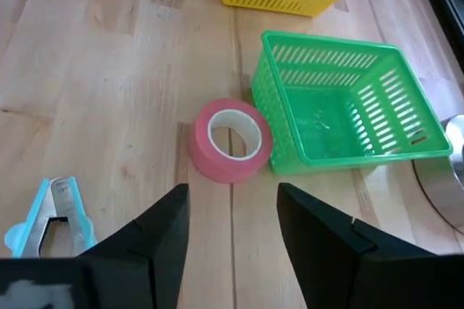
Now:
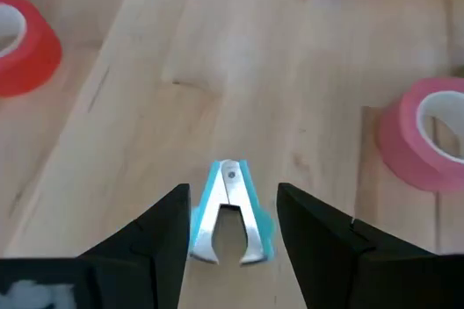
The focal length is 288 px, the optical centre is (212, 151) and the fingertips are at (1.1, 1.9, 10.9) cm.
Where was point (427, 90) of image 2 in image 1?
[216, 109]
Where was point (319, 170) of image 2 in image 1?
[143, 178]
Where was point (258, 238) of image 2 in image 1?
[84, 243]
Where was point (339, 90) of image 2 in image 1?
[159, 110]
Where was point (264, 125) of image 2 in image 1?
[94, 144]
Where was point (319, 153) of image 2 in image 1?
[143, 163]
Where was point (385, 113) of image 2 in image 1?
[192, 127]
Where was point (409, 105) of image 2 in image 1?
[203, 121]
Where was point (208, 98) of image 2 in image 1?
[40, 123]
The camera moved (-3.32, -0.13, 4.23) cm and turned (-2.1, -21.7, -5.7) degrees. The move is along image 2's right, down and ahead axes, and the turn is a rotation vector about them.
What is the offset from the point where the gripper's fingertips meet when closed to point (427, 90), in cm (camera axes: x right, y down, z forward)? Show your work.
In image 1: (216, 109)
Lens distortion: small
Corrected for the turn = (216, 109) rotated by (2.1, 21.7, 5.7) degrees = (337, 100)
Shift in x = 337 - 427 = -90 px
Pixels from centre = 337 - 212 = 125 px
Depth = (focal length * move right - pixels from centre * move ahead) / shift = (288 * (-3.32) - 125 * 4.23) / (-90) = (-956.16 - 528.75) / (-90) = -1484.91 / (-90) = 16.5 cm
Right of the camera ~ 12.5 cm
Down from the camera ~ -3.5 cm
Offset = (right, down, depth) - fingertips = (12.5, -3.5, 16.5) - (1.1, 1.9, 10.9) = (11.4, -5.4, 5.6) cm
If I closed now, would that point be between the fingertips? no
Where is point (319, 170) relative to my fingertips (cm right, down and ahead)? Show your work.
In image 1: (143, 178)
Lens distortion: small
Corrected for the turn = (143, 178) rotated by (2.1, 21.7, 5.7) degrees = (252, 165)
Shift in x = 252 - 319 = -67 px
Pixels from centre = 252 - 212 = 40 px
Depth = (focal length * move right - pixels from centre * move ahead) / shift = (288 * (-3.32) - 40 * 4.23) / (-67) = (-956.16 - 169.2) / (-67) = -1125.36 / (-67) = 16.8 cm
Right of the camera = (x - centre x) * depth / focal length = (319 - 212) * 16.8 / 288 = 6.2 cm
Down from the camera = (y - centre y) * depth / focal length = (170 - 151) * 16.8 / 288 = 1.1 cm
Offset = (right, down, depth) - fingertips = (6.2, 1.1, 16.8) - (1.1, 1.9, 10.9) = (5.1, -0.8, 5.9) cm
If I closed now, would that point be between the fingertips? no
